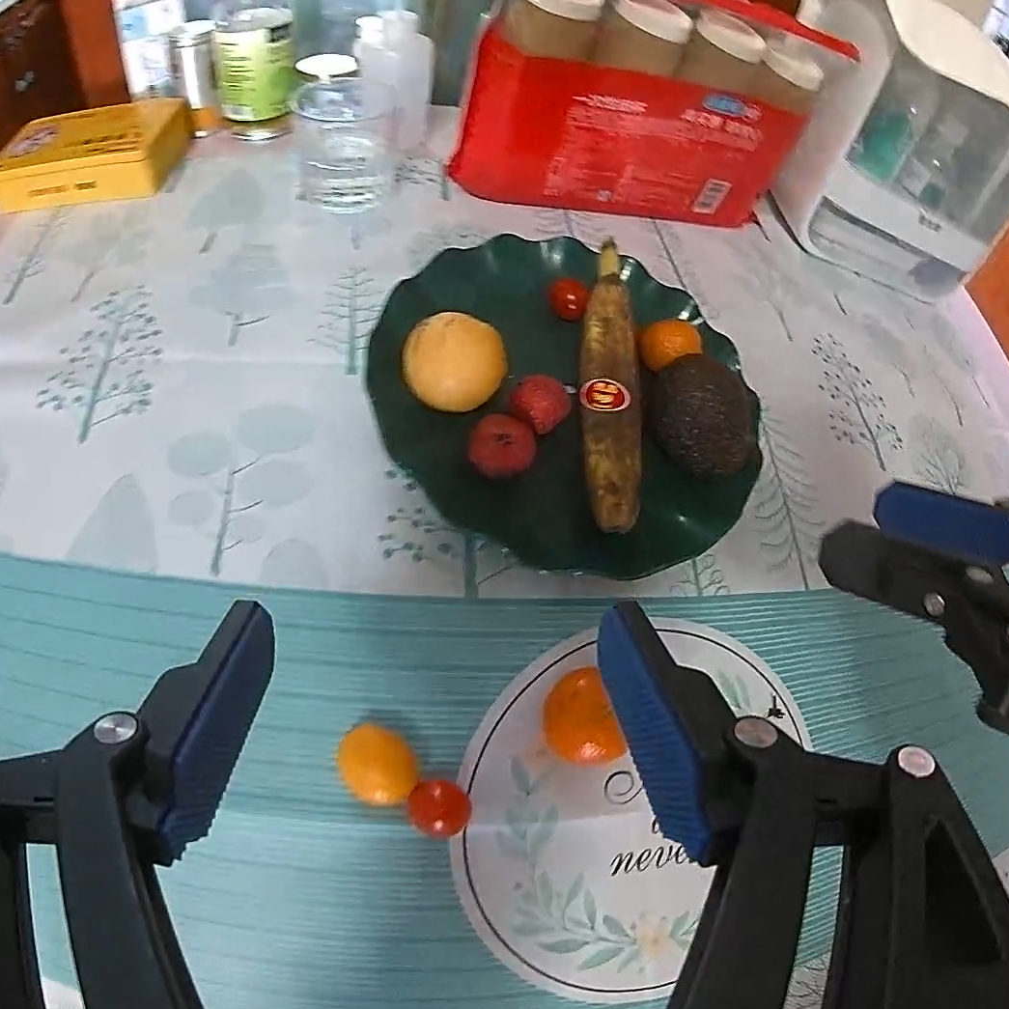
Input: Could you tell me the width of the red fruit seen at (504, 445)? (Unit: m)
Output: I'd put it at 0.035 metres.
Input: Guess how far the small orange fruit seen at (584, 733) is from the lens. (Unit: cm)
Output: The camera is 23.0 centimetres from the small orange fruit seen at (584, 733).
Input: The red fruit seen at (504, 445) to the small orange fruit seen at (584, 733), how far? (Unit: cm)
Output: Just about 14.6 centimetres.
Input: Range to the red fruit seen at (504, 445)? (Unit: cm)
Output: About 30.0 centimetres.
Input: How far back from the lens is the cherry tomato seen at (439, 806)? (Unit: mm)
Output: 216 millimetres.
